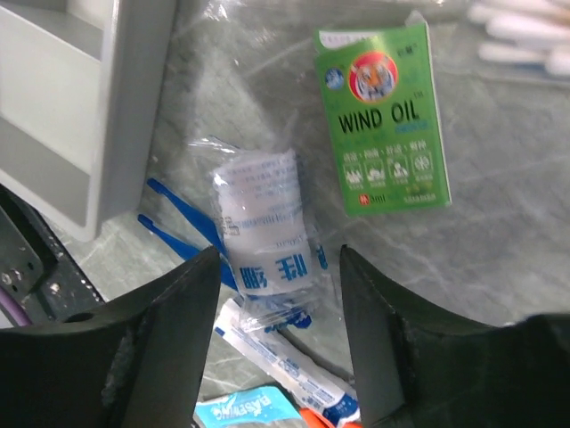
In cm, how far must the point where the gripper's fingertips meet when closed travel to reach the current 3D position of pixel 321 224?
2.3

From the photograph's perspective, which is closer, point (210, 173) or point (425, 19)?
point (425, 19)

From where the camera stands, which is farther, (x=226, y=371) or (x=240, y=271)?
(x=226, y=371)

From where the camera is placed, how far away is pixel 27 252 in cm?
24.6

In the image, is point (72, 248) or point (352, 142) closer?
point (352, 142)

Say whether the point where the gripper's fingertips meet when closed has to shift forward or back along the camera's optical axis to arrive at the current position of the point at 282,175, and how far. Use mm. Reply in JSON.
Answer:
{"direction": "back", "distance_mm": 22}

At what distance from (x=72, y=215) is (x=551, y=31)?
201 millimetres

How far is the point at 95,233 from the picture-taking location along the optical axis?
16.5 cm

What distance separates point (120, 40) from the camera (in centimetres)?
12.5

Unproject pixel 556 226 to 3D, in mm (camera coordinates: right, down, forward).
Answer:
(88, 5, 115)

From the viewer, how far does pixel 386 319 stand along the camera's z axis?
0.076 m

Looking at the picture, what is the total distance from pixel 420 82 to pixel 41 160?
0.674ft

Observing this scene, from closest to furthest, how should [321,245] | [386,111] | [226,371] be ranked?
[386,111] < [321,245] < [226,371]

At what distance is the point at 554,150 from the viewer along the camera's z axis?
109 mm

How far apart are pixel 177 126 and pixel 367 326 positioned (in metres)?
0.127

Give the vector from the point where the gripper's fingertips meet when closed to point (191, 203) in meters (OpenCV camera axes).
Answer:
(-0.045, -0.023, 0.029)

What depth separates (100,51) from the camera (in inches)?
6.20

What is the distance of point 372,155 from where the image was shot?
0.381 feet

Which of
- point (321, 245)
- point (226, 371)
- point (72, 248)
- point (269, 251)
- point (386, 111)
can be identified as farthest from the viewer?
point (72, 248)

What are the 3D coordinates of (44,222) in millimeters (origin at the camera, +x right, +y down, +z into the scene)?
(-172, 7, 241)

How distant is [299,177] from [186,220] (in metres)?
0.070

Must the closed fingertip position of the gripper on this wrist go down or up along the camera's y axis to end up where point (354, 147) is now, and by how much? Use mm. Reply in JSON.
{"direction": "up", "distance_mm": 40}

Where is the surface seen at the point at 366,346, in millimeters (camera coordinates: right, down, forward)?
(20, 36, 95)

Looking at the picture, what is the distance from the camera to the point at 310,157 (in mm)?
144

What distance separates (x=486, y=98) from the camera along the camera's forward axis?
11.2 cm

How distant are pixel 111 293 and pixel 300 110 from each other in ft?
0.600

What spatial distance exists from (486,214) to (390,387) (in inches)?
3.09
